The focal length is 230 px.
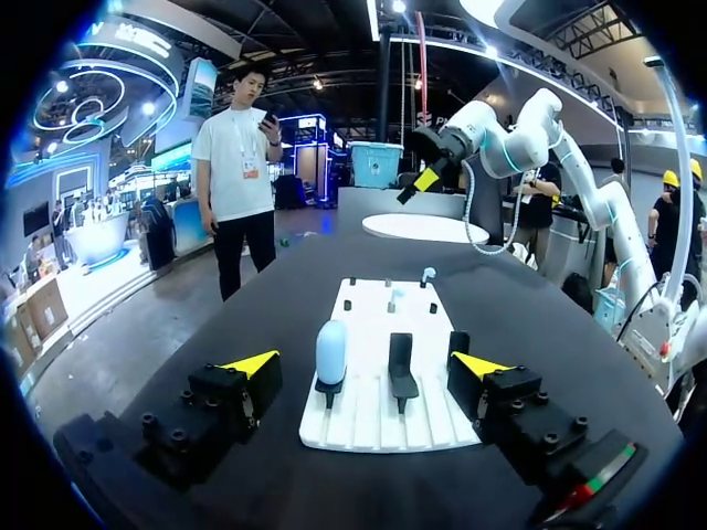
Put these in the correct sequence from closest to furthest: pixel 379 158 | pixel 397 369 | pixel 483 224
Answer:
1. pixel 397 369
2. pixel 483 224
3. pixel 379 158

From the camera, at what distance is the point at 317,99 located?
500.5cm

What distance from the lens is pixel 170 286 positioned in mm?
1764

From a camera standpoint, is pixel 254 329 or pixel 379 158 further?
pixel 379 158

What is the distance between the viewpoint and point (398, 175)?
1.50 m

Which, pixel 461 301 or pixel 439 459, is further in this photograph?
pixel 461 301

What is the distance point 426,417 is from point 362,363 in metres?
0.09

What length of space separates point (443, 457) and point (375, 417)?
0.06 meters

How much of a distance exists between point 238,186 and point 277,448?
3.874 ft

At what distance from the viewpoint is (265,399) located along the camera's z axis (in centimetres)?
8.0

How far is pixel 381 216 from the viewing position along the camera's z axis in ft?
4.30

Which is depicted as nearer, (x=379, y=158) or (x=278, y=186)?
(x=379, y=158)

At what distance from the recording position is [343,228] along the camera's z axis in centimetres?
149.5

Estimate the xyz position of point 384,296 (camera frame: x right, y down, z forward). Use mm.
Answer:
(32, 40, 353)

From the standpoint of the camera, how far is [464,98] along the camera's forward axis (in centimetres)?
414.7

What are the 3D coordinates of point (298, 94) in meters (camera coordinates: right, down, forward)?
(-1.784, -4.808, 4.829)

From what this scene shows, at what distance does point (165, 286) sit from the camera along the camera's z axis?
1.75 metres

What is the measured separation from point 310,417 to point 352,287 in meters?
0.24

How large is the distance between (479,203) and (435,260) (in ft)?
2.61

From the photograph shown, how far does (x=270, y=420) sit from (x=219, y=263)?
4.062 feet

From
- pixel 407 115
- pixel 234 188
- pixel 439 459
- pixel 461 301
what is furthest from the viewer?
pixel 407 115

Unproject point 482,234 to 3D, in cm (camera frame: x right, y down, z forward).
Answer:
(57.4, -17.4, 102.2)

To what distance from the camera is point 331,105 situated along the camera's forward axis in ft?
16.53
